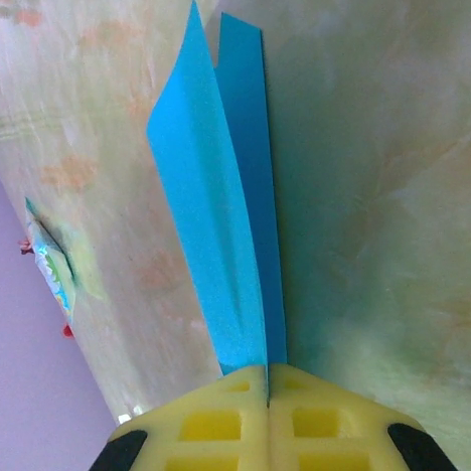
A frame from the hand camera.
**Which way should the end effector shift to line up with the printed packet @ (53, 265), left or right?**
Left.

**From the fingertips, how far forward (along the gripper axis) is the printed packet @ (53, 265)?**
26.7 cm.

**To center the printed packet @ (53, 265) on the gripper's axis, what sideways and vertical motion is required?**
Left 20.6 cm, down 12.1 cm.

